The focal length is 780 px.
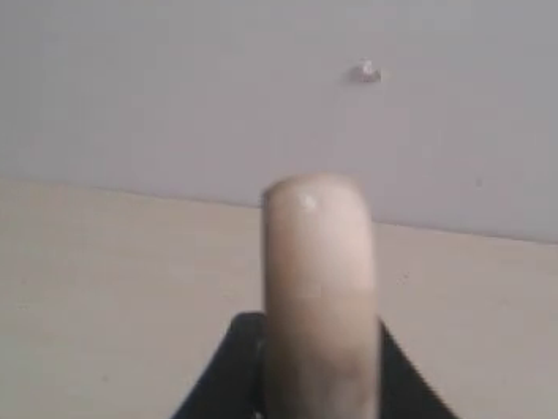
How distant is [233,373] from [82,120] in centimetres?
64.3

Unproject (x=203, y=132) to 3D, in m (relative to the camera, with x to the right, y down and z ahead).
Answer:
(-0.065, -0.066, 0.664)

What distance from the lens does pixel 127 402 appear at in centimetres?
46.7

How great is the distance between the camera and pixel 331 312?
81mm

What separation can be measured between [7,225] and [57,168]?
3.26 inches

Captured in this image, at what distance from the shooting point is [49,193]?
2.421 ft

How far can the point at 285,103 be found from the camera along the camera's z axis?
0.622 meters

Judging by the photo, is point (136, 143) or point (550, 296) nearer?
point (550, 296)

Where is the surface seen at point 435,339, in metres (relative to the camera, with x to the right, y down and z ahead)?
(0.098, 0.081, 0.495)

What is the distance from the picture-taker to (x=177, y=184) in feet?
2.295

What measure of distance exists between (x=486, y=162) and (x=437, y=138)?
0.132 feet

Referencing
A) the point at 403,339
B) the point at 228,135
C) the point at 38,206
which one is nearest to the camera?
the point at 403,339

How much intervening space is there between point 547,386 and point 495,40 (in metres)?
0.234

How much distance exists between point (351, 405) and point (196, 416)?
0.72 inches

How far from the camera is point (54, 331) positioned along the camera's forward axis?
1.762 ft

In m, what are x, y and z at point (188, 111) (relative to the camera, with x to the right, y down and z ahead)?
(-0.077, -0.084, 0.661)

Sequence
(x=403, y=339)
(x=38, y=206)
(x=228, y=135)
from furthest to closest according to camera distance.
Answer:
(x=38, y=206) > (x=228, y=135) > (x=403, y=339)

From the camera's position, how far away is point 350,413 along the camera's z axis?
82mm

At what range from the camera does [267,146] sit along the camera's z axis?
25.43 inches

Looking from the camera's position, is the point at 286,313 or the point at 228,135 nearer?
the point at 286,313

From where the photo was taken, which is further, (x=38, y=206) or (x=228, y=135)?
(x=38, y=206)

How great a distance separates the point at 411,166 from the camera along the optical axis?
605 mm

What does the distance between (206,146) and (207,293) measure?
6.16 inches
